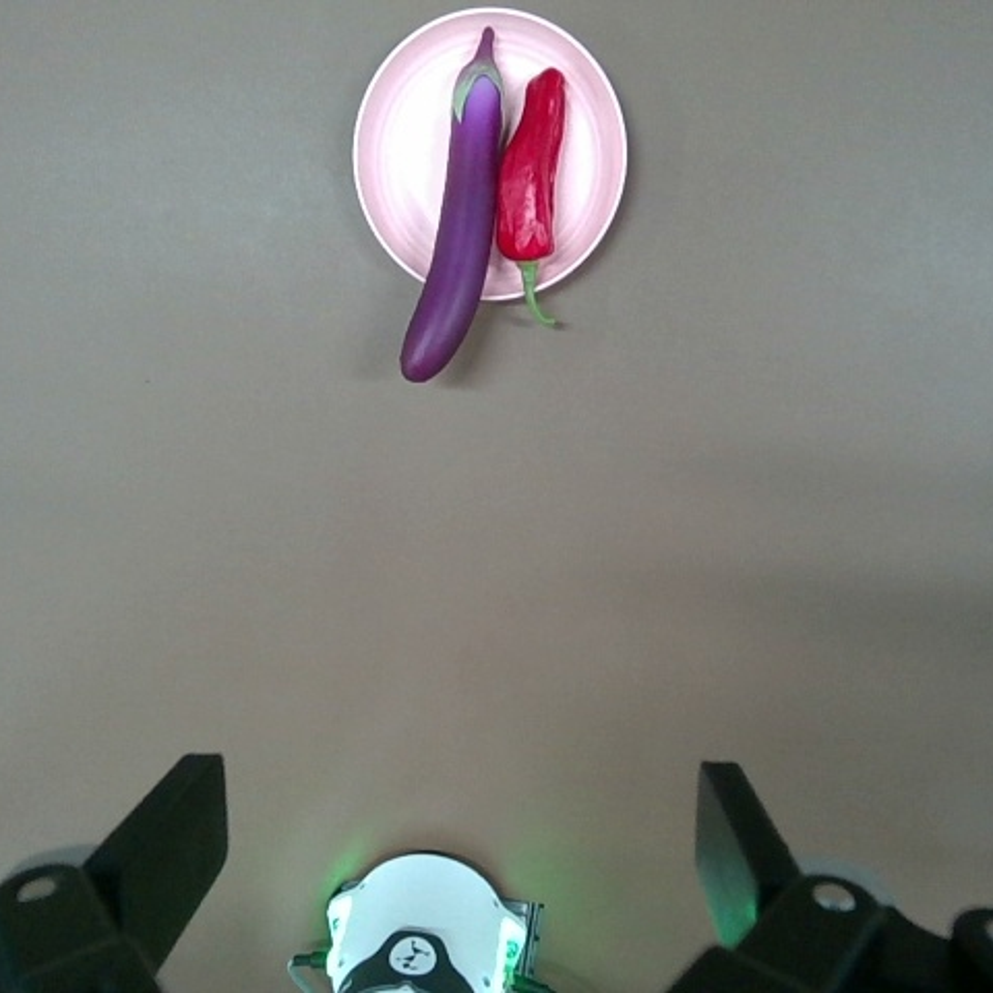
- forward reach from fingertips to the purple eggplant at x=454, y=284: 16.0 inches
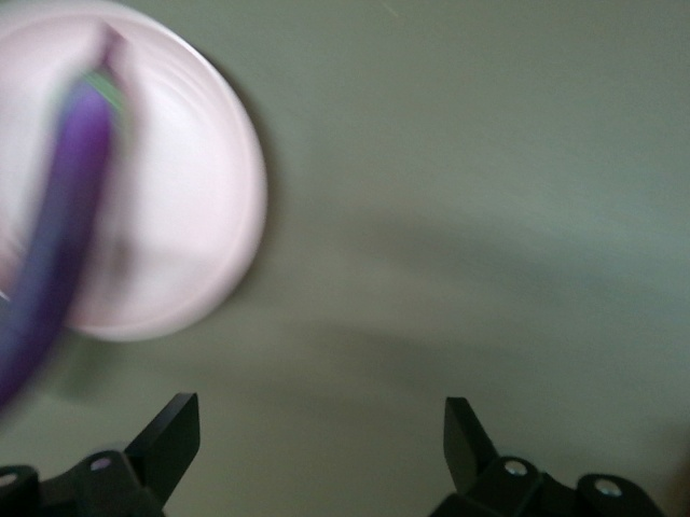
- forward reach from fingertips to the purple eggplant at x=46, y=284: 2.4 inches
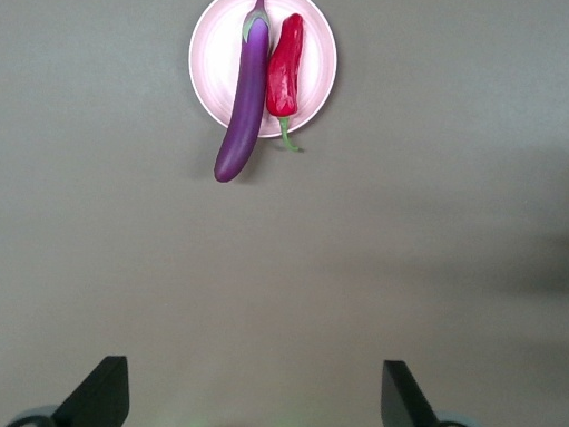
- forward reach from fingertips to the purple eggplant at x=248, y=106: 15.7 inches
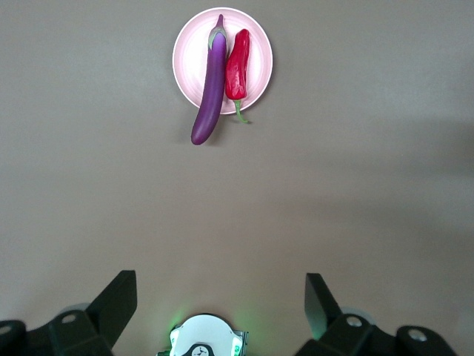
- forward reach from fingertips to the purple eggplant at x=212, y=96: 15.4 inches
